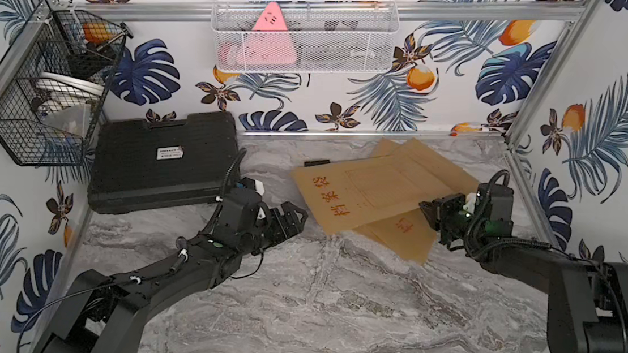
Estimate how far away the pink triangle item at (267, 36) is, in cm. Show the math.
Edges: (267, 7), (267, 64)
Actual size ≈ 12.0 cm
Size in pixels = 64 - 7 = 57 px
Focal length ≈ 420 px
Depth = focal length × actual size / size in pixels = 420 × 12.0 / 57 = 88.4 cm
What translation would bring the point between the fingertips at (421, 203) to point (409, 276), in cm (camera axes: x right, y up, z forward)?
-3.0, -16.8, -0.5
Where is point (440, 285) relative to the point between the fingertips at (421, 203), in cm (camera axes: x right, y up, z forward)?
3.6, -18.3, -2.1
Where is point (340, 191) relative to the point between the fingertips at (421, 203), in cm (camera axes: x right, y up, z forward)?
-17.9, 2.6, 5.4
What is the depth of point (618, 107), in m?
0.870
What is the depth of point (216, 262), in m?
0.641
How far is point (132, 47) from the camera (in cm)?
105.4
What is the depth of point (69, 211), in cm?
108.0
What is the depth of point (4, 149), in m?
0.767
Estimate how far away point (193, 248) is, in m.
0.654
